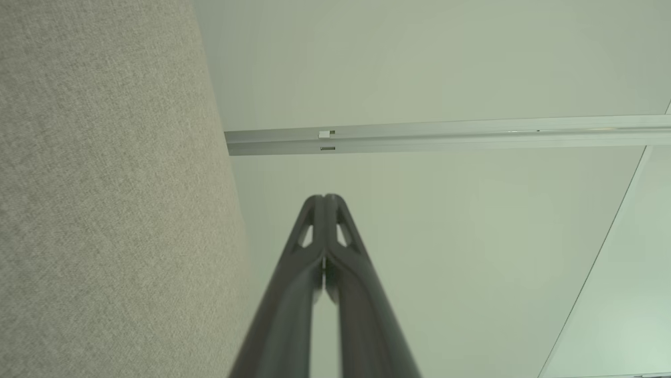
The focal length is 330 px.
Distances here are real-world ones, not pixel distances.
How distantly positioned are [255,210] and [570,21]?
777 mm

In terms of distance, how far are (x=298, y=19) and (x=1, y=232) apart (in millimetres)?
592

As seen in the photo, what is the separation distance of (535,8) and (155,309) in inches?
29.29

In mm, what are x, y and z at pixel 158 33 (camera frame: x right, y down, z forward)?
(-139, -123, 245)

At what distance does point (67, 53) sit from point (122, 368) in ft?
0.625

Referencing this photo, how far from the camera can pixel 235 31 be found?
2.015 ft

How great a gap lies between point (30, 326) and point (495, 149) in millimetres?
803

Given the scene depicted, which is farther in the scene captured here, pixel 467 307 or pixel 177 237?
pixel 467 307

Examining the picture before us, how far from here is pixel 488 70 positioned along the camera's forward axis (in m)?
0.659

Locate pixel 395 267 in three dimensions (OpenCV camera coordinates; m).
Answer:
(0.170, 0.222, 0.943)

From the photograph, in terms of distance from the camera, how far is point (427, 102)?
27.37 inches

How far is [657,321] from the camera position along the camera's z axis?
1020 millimetres

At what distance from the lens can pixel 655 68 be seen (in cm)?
65.4

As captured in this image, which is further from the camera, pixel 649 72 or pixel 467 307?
pixel 467 307

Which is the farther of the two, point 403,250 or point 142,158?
point 403,250

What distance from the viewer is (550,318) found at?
103.1 centimetres

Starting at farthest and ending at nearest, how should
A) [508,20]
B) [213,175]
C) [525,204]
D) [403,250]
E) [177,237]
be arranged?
1. [403,250]
2. [525,204]
3. [508,20]
4. [213,175]
5. [177,237]

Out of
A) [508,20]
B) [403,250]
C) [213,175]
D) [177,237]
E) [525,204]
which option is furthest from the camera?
[403,250]

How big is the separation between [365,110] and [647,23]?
54.8 cm

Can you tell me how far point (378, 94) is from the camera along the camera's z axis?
0.686 metres

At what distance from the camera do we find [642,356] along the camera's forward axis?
1105 mm

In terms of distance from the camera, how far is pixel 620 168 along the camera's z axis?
761mm

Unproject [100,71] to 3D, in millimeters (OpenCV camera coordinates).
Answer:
(-138, -70, 180)
